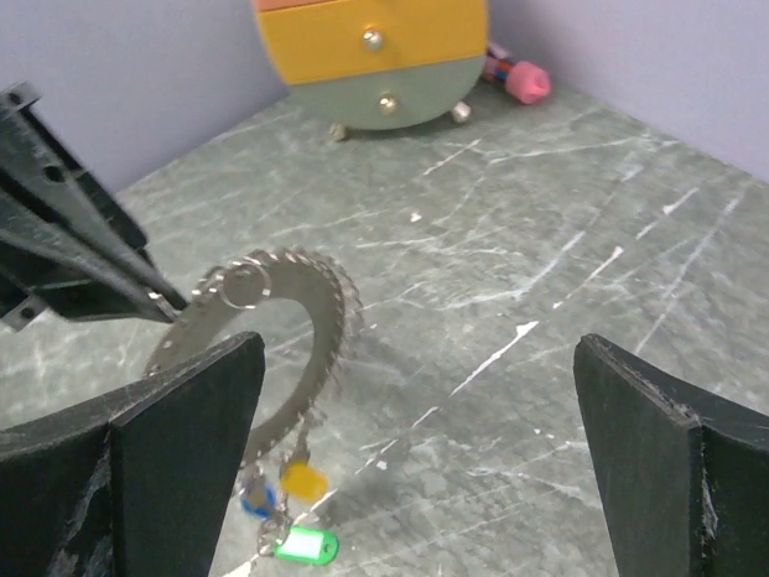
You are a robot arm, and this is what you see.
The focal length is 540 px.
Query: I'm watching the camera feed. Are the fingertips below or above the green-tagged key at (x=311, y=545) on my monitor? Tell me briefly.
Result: The fingertips appear above the green-tagged key at (x=311, y=545) in the photo.
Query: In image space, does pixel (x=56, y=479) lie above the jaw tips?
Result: No.
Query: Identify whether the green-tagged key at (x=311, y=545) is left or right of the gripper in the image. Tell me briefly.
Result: Left, as far as I can tell.
